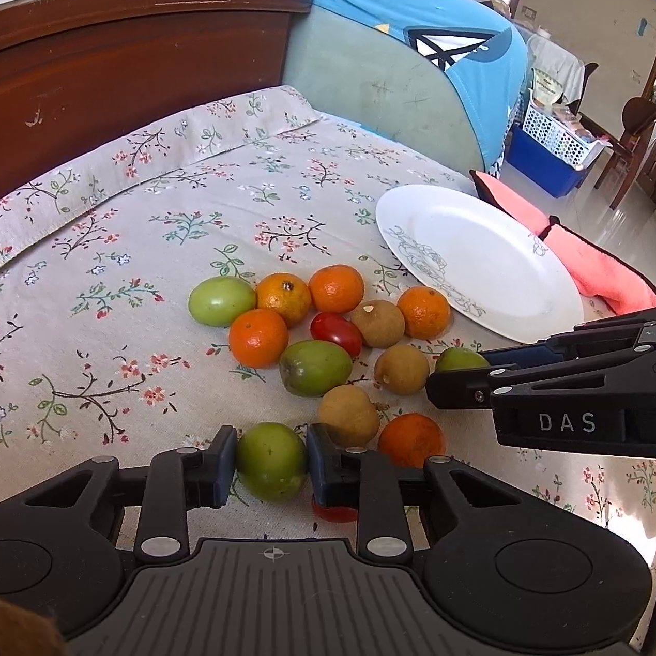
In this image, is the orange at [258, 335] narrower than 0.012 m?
No.
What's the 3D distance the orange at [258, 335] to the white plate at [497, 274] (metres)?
Roughly 0.225 m.
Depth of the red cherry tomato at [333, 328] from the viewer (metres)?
Roughly 0.205 m.
